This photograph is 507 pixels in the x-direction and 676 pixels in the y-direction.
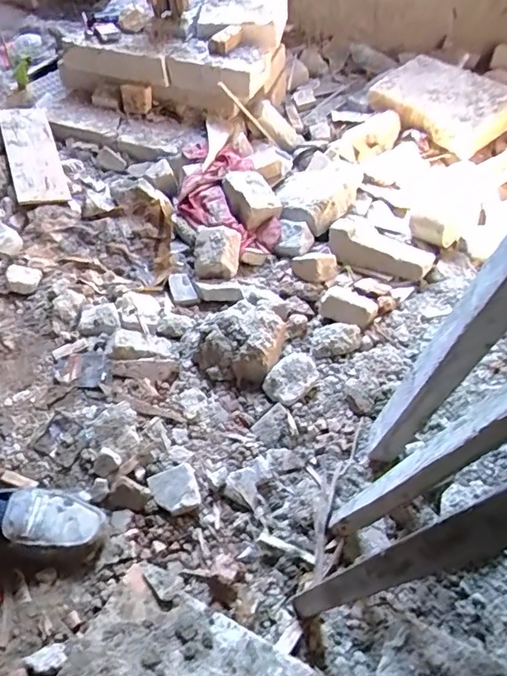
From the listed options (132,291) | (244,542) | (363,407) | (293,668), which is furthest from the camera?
(132,291)

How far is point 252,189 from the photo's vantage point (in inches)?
50.73

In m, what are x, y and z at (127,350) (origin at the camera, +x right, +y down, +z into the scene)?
(-0.254, 0.026, 1.001)

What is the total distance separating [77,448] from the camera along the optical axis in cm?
87.4

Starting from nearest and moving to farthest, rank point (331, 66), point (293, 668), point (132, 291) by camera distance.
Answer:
1. point (293, 668)
2. point (132, 291)
3. point (331, 66)

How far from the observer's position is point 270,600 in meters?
0.729

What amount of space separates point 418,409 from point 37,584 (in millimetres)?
635

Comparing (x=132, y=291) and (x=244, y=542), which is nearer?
(x=244, y=542)

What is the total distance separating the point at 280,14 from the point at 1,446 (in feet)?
4.995

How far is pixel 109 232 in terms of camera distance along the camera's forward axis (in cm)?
128.6

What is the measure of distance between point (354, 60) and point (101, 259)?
145.0 cm

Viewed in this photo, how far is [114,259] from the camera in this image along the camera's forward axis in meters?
1.244

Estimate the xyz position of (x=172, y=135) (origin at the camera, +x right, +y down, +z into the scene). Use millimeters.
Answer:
(-243, -605, 1495)

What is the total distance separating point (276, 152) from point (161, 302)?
0.695 m

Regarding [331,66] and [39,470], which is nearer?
[39,470]

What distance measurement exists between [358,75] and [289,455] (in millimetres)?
1694

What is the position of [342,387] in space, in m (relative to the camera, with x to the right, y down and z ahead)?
(0.173, 0.097, 0.971)

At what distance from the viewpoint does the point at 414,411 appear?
742 millimetres

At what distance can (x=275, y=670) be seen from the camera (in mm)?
606

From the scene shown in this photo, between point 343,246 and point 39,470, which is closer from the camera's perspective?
point 39,470

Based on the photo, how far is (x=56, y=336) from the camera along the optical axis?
3.410ft

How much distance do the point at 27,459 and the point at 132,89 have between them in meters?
1.182

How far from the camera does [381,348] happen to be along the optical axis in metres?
1.054
